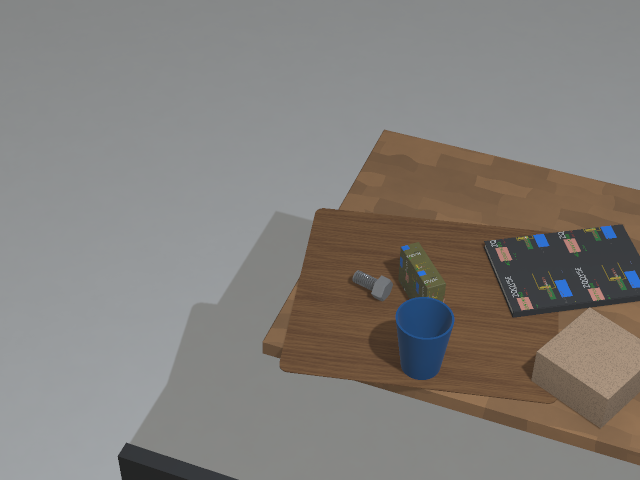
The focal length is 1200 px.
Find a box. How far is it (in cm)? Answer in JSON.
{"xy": [590, 367], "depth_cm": 158.4}
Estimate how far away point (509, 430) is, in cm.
248.6
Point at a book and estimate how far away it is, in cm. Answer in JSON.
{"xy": [566, 270], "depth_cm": 178.9}
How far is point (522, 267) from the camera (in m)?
1.793
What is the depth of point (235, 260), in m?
2.856
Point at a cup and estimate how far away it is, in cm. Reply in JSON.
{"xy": [423, 324], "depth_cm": 165.5}
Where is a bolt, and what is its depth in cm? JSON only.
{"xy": [374, 284], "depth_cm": 174.2}
